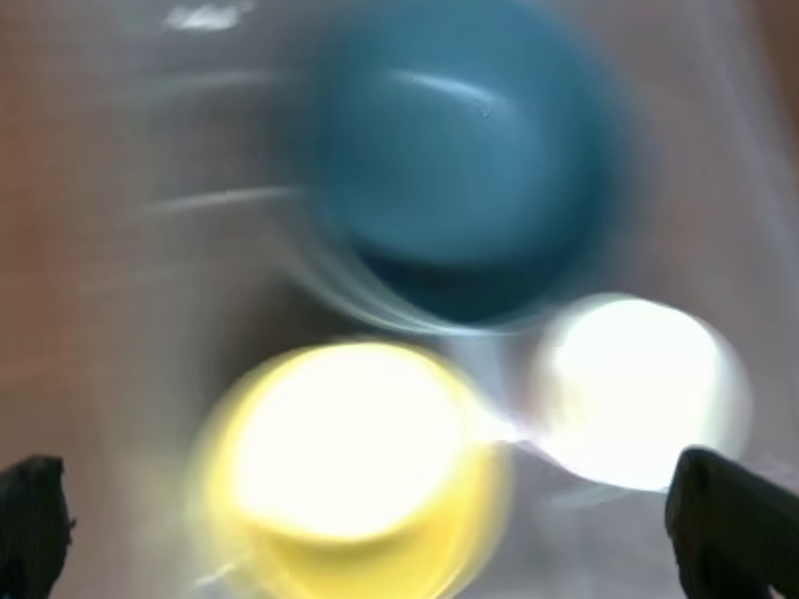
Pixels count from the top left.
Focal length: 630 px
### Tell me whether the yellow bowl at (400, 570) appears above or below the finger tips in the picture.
below

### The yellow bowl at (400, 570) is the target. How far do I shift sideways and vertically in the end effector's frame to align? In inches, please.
0.8 to the right; 7.3 down

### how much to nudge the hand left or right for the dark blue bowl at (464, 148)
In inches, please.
2.4 to the right

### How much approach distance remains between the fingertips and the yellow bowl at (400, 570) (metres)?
0.128

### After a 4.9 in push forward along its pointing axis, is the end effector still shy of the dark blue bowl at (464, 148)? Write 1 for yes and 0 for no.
1

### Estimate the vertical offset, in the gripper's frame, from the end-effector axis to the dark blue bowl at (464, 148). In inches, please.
1.0 down

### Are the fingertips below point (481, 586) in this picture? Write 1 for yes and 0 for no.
0

